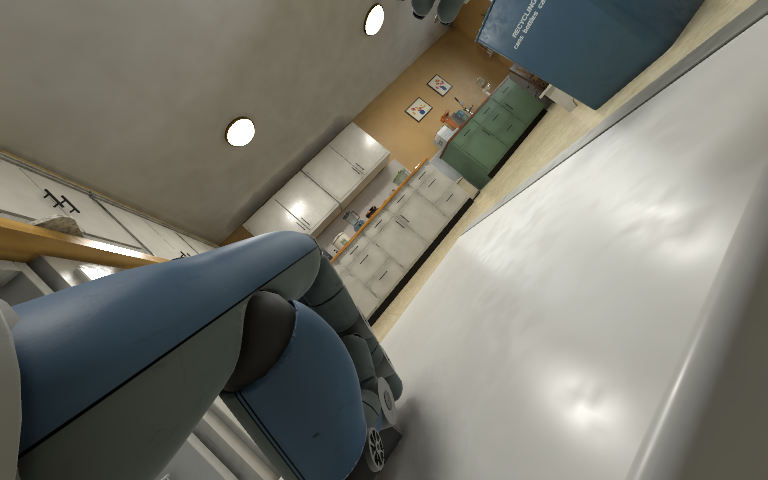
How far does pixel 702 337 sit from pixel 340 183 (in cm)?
412.6

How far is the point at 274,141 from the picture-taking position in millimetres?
3475

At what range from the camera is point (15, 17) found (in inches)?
52.64

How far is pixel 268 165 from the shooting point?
3.709 metres

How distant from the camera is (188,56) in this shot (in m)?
2.051

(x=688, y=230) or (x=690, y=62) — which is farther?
(x=690, y=62)

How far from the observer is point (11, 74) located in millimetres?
1445

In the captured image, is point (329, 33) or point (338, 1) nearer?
point (338, 1)

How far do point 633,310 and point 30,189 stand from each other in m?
2.317

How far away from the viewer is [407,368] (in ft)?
1.039

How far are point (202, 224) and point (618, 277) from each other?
4059mm

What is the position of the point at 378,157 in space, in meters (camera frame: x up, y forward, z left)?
(1.228, 4.203, 0.082)

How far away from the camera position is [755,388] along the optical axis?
3.05 inches

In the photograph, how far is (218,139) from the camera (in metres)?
2.773

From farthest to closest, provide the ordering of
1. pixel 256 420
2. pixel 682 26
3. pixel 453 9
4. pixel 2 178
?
1. pixel 2 178
2. pixel 682 26
3. pixel 453 9
4. pixel 256 420

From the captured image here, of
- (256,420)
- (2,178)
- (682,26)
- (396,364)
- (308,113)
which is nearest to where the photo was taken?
(256,420)

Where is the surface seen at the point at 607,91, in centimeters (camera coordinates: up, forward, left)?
(65.3, 124.3, -98.4)

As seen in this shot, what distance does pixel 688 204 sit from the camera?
0.399 ft

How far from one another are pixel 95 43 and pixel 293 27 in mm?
1519

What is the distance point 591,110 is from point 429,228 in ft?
7.769

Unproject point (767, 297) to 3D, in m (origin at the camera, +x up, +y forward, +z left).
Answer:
(-0.017, 0.084, -0.114)

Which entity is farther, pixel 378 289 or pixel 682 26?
pixel 378 289

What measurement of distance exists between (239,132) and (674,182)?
327.6 centimetres
